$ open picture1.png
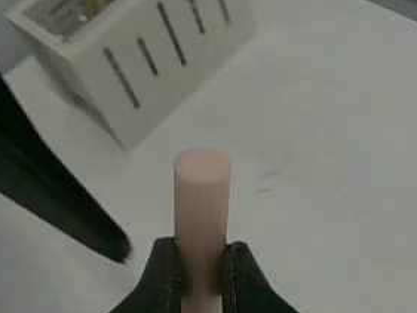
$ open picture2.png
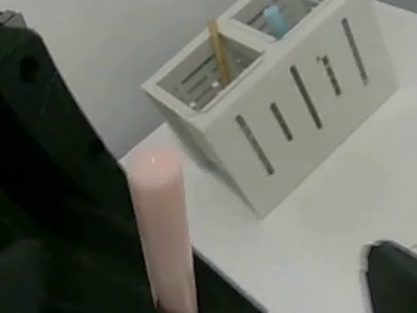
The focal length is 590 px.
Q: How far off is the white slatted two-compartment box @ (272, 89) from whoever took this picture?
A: Roughly 48.3 cm
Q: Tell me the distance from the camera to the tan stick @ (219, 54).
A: Roughly 53.9 cm
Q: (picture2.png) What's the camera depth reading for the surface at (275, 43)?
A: Roughly 48.4 cm
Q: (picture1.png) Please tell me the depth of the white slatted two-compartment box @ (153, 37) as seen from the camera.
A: Roughly 51.6 cm
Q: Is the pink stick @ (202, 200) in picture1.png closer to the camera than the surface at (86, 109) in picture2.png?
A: Yes
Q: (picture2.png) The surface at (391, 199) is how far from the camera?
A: Roughly 49.0 cm
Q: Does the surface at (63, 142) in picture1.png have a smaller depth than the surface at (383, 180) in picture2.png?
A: No
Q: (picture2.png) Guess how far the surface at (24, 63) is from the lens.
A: Roughly 16.4 cm
